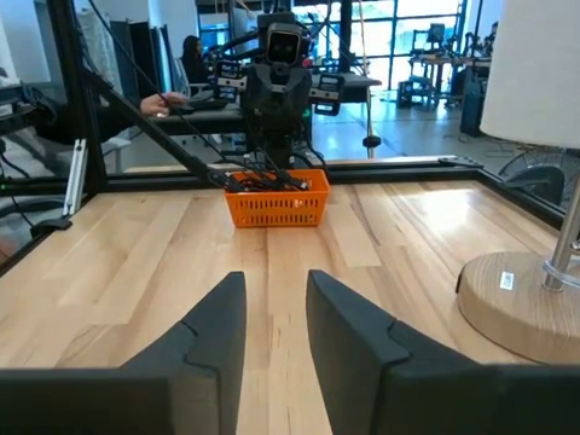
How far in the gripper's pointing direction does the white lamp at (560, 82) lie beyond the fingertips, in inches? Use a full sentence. Counting only the direction the gripper points, the white lamp at (560, 82) is ahead of the jaw tips by 6.5 in.
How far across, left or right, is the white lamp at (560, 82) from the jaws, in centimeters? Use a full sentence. The sideways correction needed to align the end effector with the white lamp at (560, 82) is 19.2 cm to the right.
